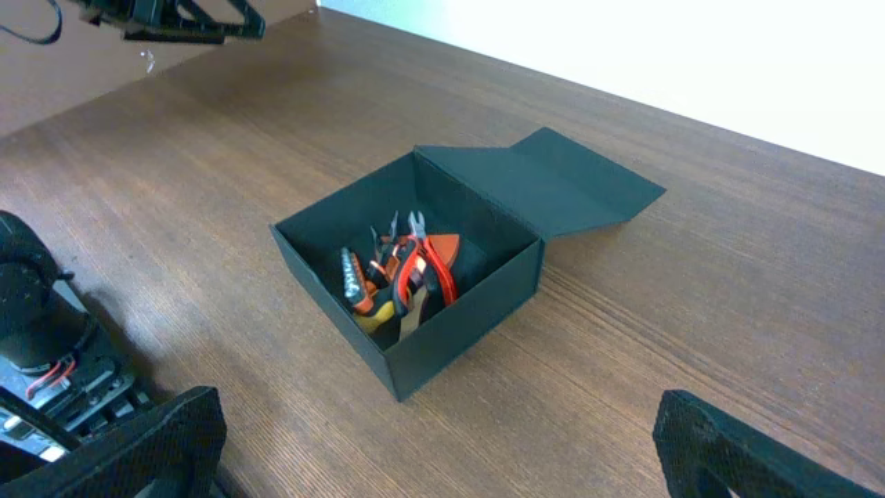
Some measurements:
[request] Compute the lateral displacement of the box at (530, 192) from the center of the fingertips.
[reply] right: 98 mm
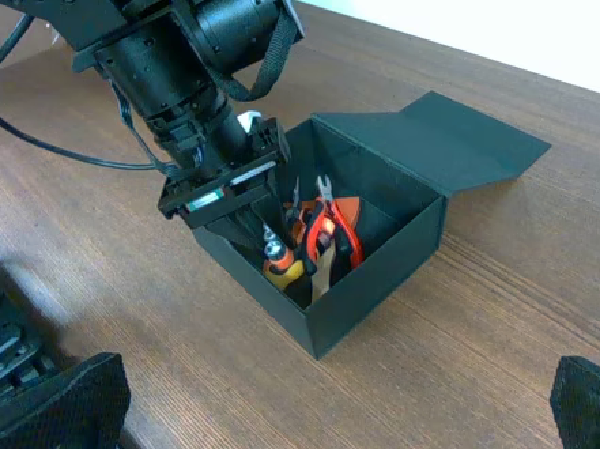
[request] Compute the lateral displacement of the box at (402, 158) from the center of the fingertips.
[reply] right: 64 mm
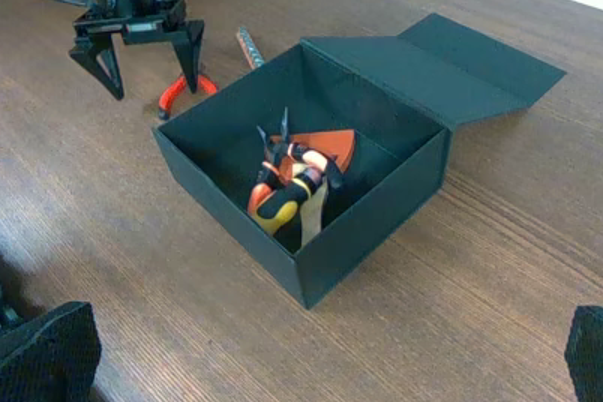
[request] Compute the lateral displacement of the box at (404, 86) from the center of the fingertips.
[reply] right: 68 mm
